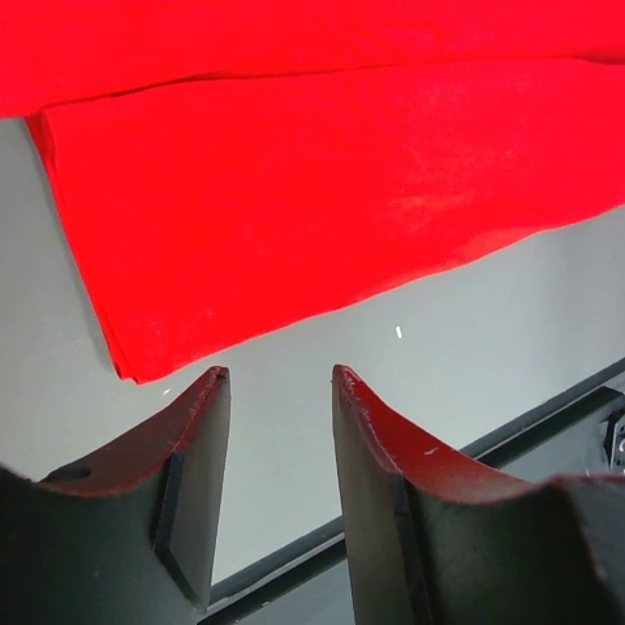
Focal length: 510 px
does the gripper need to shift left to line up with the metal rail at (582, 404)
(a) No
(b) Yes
(a) No
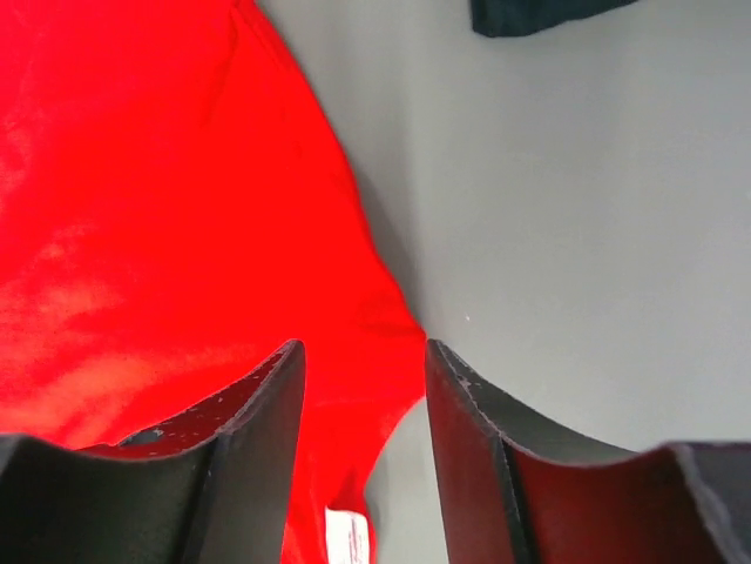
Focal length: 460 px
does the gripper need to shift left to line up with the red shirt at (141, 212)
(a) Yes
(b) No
(a) Yes
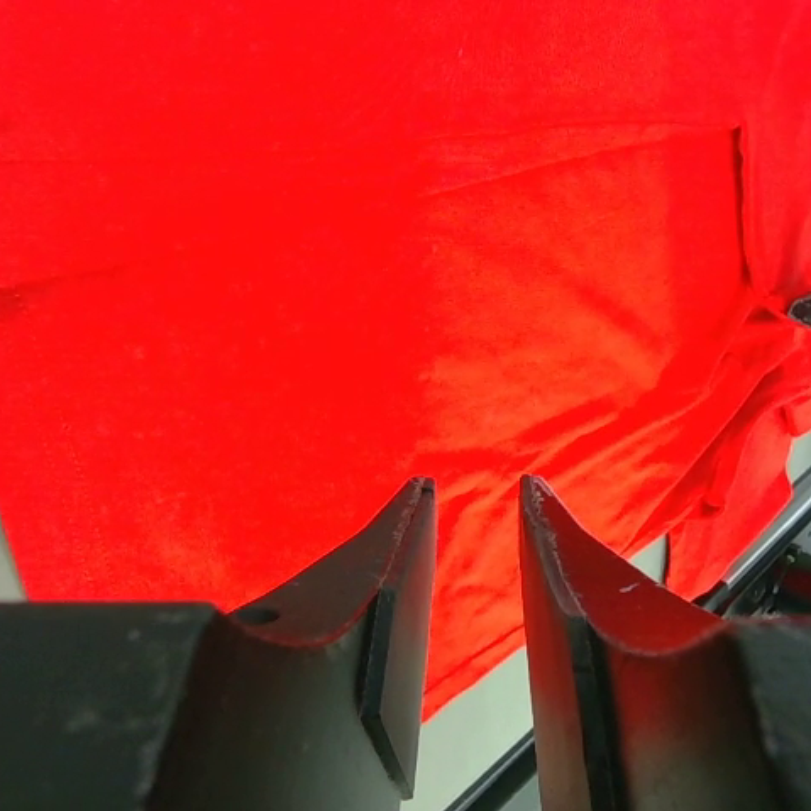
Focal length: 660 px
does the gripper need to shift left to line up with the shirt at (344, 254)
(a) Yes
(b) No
(a) Yes
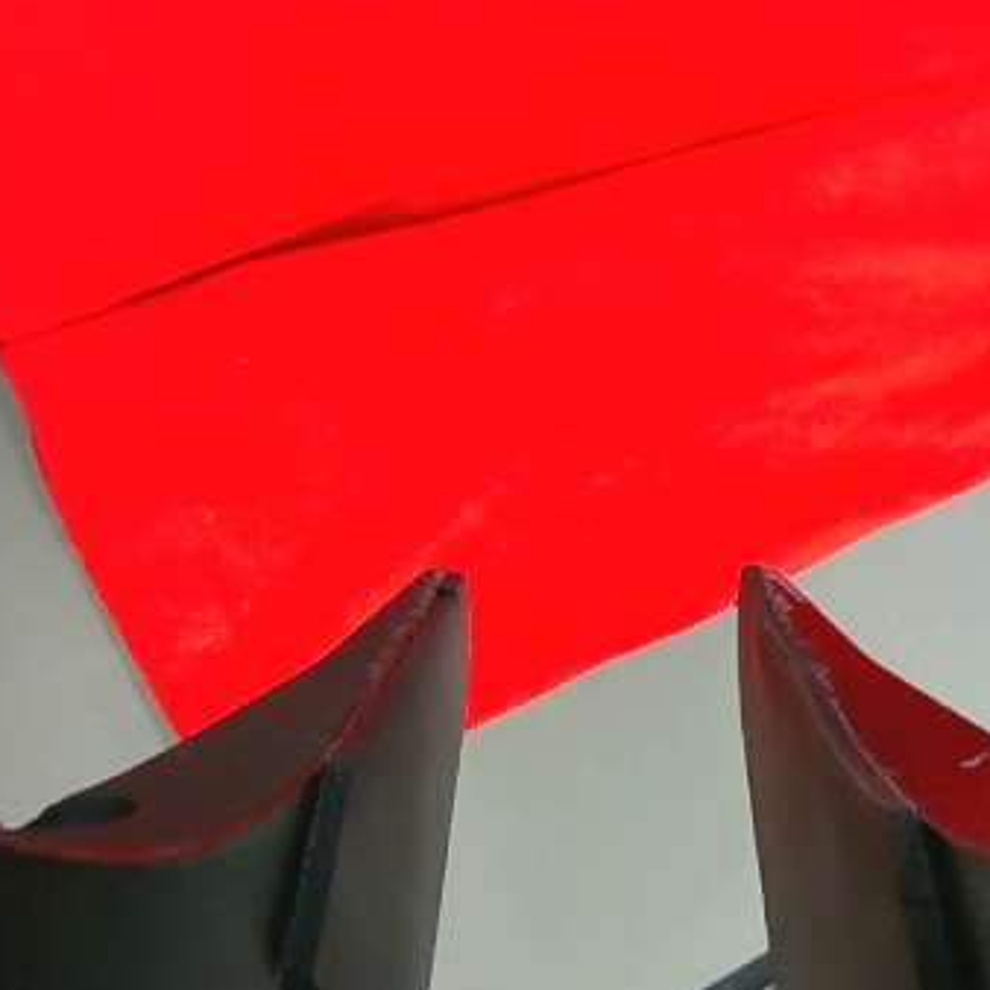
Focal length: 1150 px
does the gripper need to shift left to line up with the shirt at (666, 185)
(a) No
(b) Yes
(a) No
